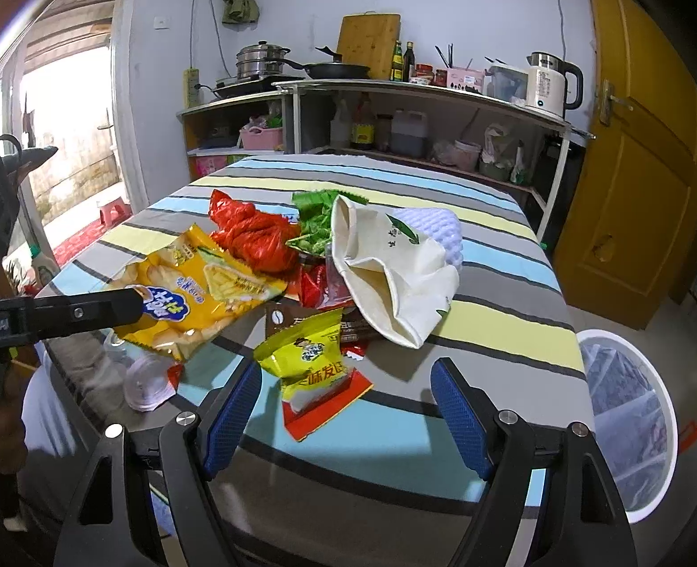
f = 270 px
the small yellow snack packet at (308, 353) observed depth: 12.5 cm.
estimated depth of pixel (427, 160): 110.0 cm.
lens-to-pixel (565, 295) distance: 94.1 cm.
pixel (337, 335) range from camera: 14.5 cm.
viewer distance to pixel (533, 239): 30.3 cm.
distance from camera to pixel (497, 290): 21.5 cm.
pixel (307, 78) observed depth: 109.0 cm.
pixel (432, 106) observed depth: 105.6 cm.
